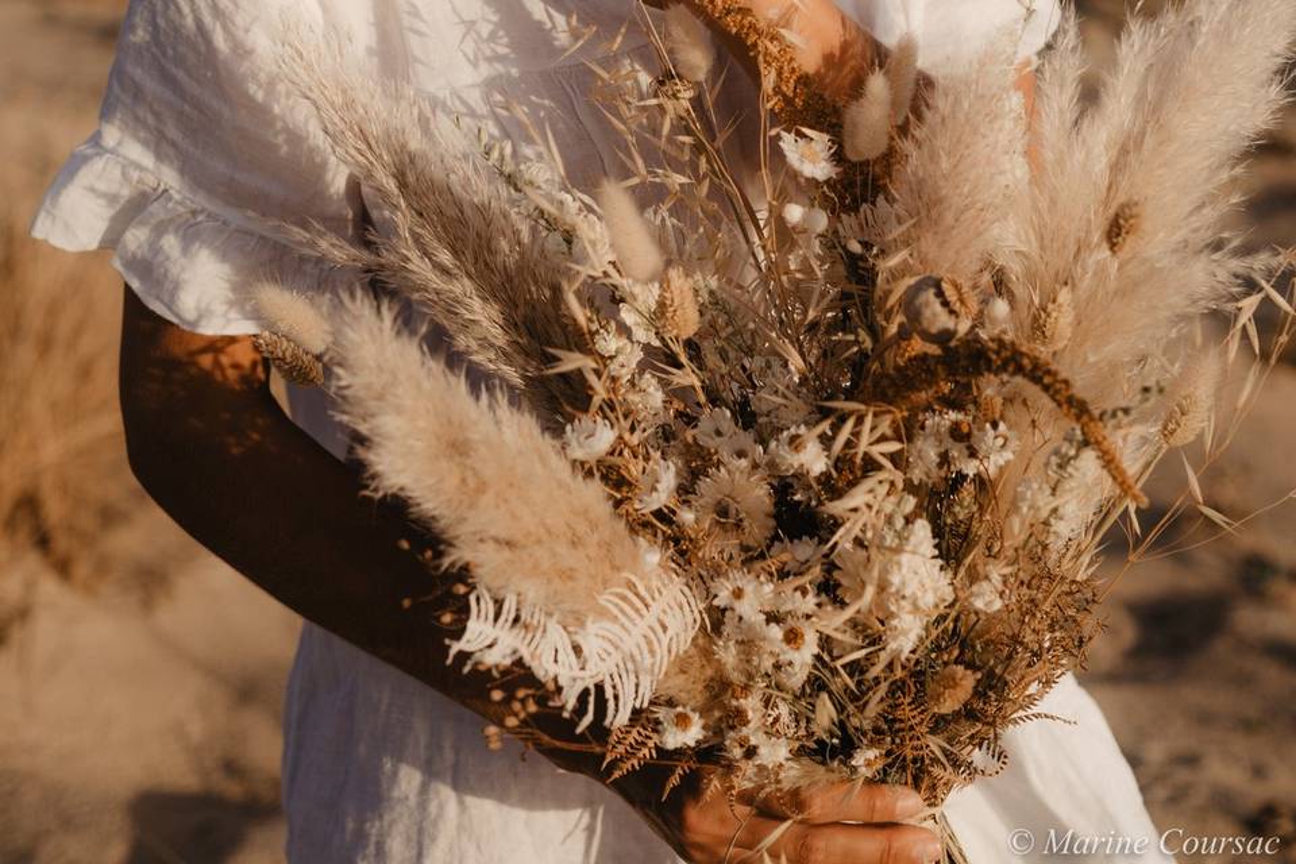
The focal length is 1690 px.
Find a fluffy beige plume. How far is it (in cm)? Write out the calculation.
Pixel: (509, 521)
Edges: (335, 319), (651, 691)
Apparent size = sqrt((651 - 335)**2 + (691 - 319)**2) = 488 px
Real size ~ 20.0 cm
Distance = focal length * real size / apparent size = 1690 * 20.0 / 488 = 69.3 cm
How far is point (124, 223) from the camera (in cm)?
89.2
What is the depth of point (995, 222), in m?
0.720
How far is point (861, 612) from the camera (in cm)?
75.3
